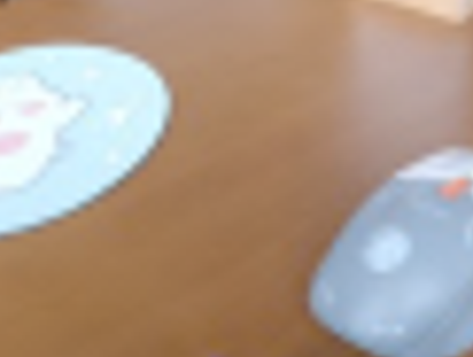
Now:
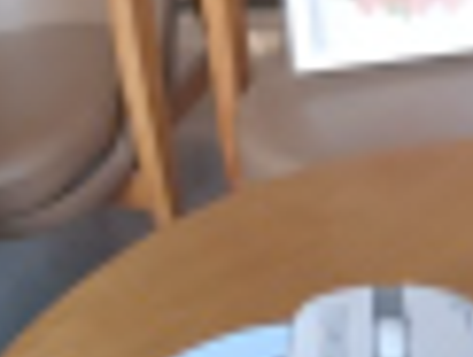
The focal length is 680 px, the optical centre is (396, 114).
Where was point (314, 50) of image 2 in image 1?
out of view
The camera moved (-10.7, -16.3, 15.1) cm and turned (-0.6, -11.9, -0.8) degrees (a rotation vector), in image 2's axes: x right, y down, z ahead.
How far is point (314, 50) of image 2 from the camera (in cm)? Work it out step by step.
Match in image 1: out of view, so can't triangulate
Estimated depth ~ 73.6 cm
